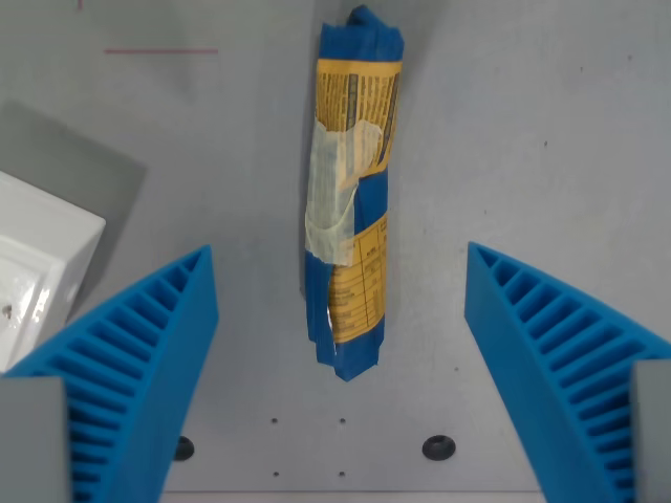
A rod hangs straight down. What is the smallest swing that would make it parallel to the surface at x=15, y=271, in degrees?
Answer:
approx. 79°
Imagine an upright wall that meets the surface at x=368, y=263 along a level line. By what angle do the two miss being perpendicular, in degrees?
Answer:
approx. 48°
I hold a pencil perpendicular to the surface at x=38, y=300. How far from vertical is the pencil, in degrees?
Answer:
approx. 28°
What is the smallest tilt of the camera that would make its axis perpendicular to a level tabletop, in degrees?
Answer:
approx. 25°
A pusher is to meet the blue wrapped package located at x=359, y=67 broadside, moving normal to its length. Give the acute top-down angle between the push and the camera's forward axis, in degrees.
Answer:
approx. 89°
